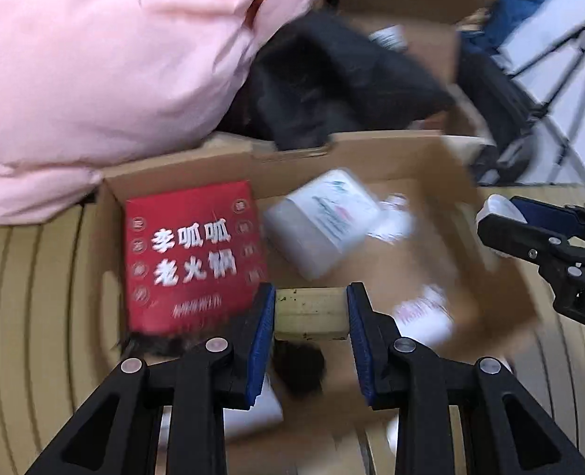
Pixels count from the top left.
1. Which is closest to the camera between the open cardboard box at 181,165 and the pink quilt at 92,45?
1: the open cardboard box
2: the pink quilt
2
2. Which is closest to the camera between the yellowish block at 311,315 and the white pack at 324,226?
1: the white pack
2: the yellowish block
2
3. Which is closest to the camera between the spot at pixel 468,422 and the red packet at 193,254?
1: the red packet at 193,254
2: the spot at pixel 468,422
2
